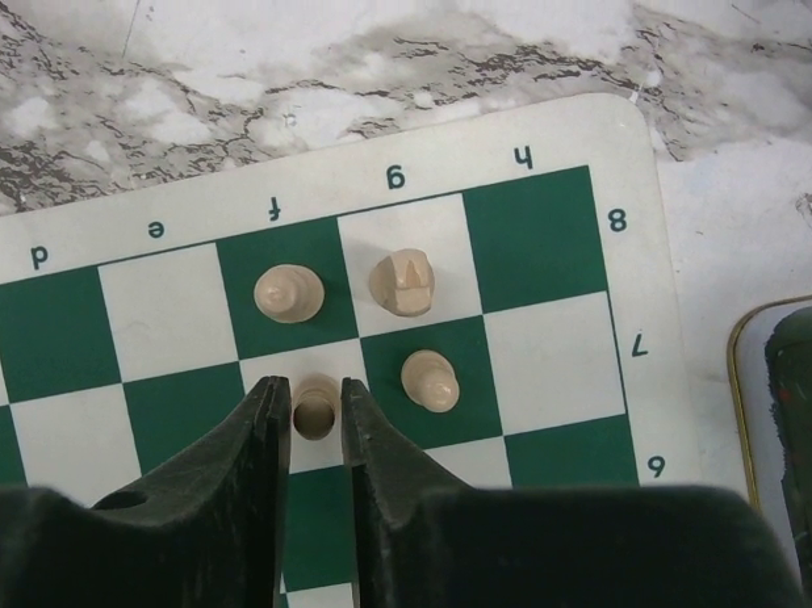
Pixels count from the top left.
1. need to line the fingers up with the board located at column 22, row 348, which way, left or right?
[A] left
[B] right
A
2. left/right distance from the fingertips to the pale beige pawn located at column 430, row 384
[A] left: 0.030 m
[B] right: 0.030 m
B
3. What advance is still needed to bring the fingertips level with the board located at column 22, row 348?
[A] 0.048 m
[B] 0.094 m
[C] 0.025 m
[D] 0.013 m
C
